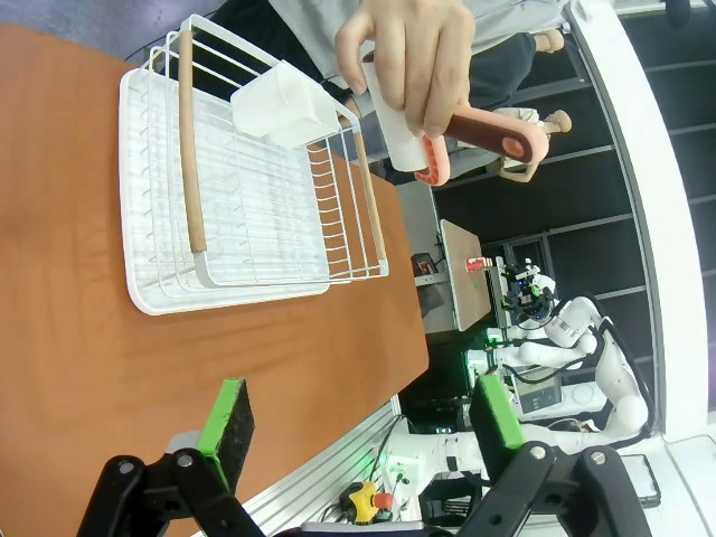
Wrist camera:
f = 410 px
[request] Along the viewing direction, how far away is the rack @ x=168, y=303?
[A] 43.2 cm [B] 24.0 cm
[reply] [A]
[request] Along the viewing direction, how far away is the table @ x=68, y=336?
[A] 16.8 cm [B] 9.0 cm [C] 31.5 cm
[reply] [C]
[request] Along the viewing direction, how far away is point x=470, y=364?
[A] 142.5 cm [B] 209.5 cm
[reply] [B]
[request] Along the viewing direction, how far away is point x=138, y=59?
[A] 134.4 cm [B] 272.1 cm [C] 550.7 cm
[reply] [A]
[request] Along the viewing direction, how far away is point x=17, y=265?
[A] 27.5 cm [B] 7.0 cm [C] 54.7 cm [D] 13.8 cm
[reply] [A]
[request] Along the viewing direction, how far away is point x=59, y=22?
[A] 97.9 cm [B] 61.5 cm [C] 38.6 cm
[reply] [A]
